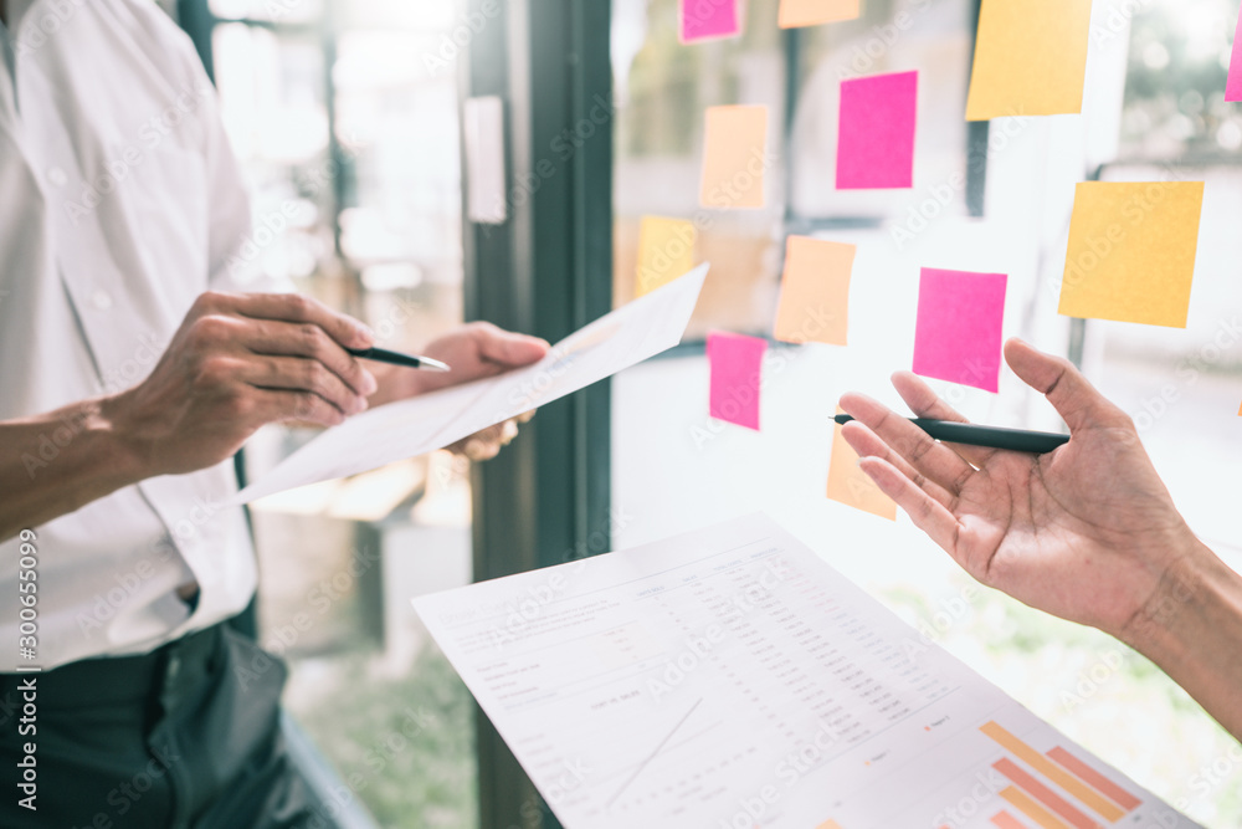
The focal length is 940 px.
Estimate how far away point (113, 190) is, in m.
0.773
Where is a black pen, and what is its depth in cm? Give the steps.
Location: (985, 435)
Endpoints: (834, 418), (1062, 445)
Span in the image = √((1062 - 834)² + (445 - 418)²) = 230 px
Actual span ≈ 12.1 cm
Distance = focal length × actual span / span in the image = 940 × 12.1 / 230 = 49.5 cm
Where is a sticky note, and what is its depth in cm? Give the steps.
Location: (1132, 251)
Endpoints: (1099, 318), (1166, 182)
Span in the image = √((1166 - 1099)² + (318 - 182)²) = 152 px
Actual span ≈ 7.7 cm
Distance = focal length × actual span / span in the image = 940 × 7.7 / 152 = 47.6 cm
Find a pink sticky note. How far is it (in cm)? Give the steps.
Location: (960, 327)
Endpoints: (958, 271), (963, 384)
Span in the image = √((963 - 958)² + (384 - 271)²) = 113 px
Actual span ≈ 6.6 cm
Distance = focal length × actual span / span in the image = 940 × 6.6 / 113 = 54.9 cm
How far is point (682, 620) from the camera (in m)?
0.477
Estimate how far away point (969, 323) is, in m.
0.540
